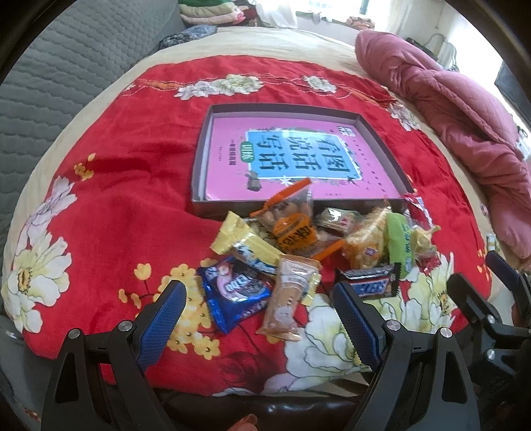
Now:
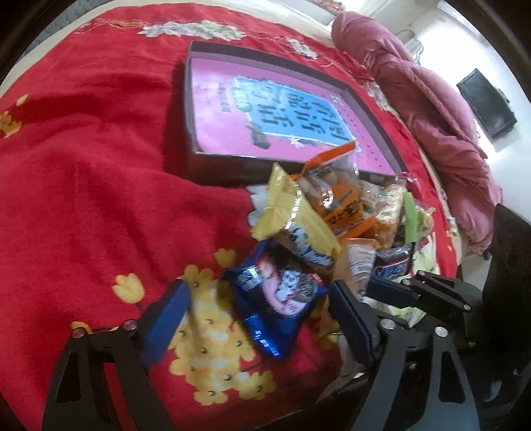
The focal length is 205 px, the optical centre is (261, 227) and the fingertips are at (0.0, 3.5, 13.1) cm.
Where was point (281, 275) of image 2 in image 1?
[235, 276]
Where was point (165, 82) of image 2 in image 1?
[191, 146]
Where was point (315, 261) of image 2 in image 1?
[266, 270]
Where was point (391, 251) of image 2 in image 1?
[365, 270]
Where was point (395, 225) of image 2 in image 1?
[366, 246]
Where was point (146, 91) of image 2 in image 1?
[177, 154]
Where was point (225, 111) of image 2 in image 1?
[232, 164]
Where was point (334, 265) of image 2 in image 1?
[279, 273]
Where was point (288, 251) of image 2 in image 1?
[242, 262]
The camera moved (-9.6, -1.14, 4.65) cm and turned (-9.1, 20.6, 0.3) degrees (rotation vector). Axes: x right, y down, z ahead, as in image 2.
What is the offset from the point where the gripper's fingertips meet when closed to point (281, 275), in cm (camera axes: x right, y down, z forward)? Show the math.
In image 1: (235, 276)
Lens distortion: small
With the camera's turn undone = (235, 276) rotated by (9.1, -20.6, -0.3) degrees = (155, 246)
Parallax in x = 155 - 281 = -126 px
Pixels from centre = 155 - 261 = -106 px
Depth = (focal length * move right - pixels from centre * move ahead) / parallax = (205 * (-9.6) - (-106) * 4.65) / (-126) = (-1968 - (-492.9)) / (-126) = -1475.1 / (-126) = 11.7 cm
Right of the camera = (x - centre x) * depth / focal length = (281 - 261) * 11.7 / 205 = 1.1 cm
Down from the camera = (y - centre y) * depth / focal length = (275 - 227) * 11.7 / 205 = 2.7 cm
Offset = (right, down, depth) - fingertips = (1.1, 2.7, 11.7) - (0.0, 3.5, 13.1) = (1.1, -0.8, -1.4) cm
Between the fingers? maybe
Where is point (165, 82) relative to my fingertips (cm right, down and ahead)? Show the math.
In image 1: (191, 146)
Lens distortion: too large to triangulate
Depth ≈ 14.9 cm
Right of the camera ≈ -9.5 cm
Down from the camera ≈ -14.4 cm
Offset = (right, down, depth) - fingertips = (-9.5, -14.4, 14.9) - (0.0, 3.5, 13.1) = (-9.5, -17.9, 1.8) cm
Between the fingers? no
